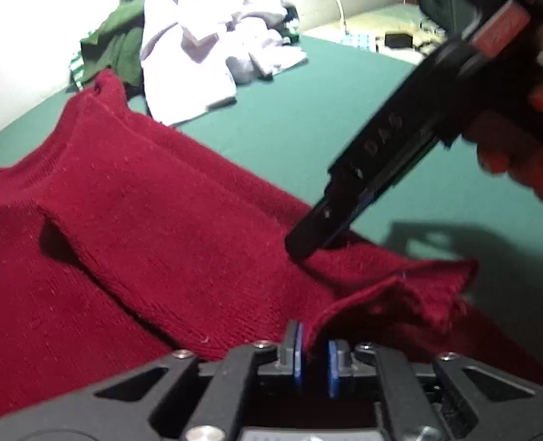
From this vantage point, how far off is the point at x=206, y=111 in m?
0.418 m
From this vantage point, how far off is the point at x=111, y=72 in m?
0.431 m
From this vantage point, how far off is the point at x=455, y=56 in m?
0.120 m
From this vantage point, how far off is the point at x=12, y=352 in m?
0.203 m
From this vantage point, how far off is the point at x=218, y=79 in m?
0.415 m
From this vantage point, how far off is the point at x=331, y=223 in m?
0.184 m
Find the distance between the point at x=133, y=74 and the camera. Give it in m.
0.449 m
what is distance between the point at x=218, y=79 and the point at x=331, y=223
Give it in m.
0.301 m
